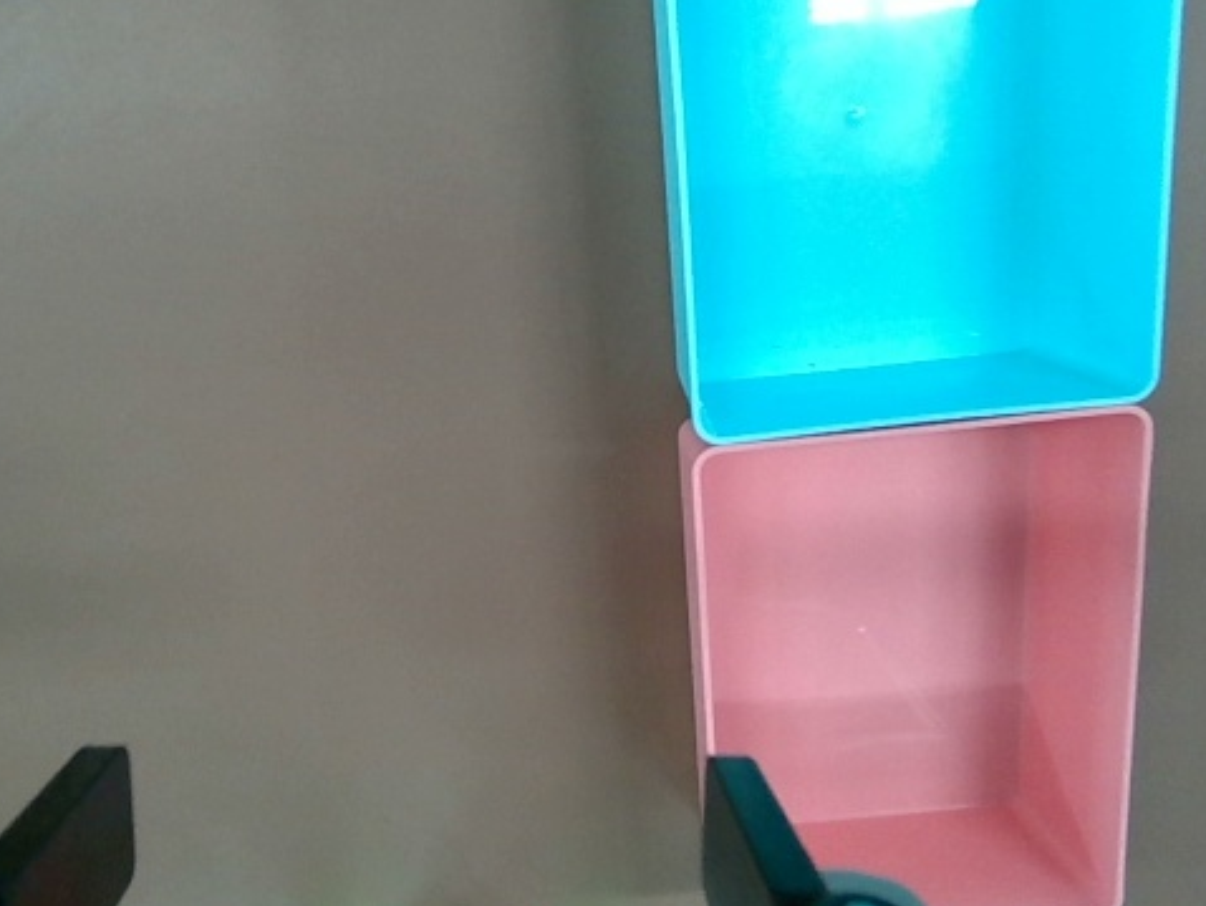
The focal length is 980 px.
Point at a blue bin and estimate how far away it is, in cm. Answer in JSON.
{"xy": [919, 6], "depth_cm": 54.6}
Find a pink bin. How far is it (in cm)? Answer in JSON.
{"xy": [919, 594], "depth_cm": 63.0}
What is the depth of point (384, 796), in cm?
67.3
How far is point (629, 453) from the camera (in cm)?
61.2
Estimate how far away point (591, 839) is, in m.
0.68
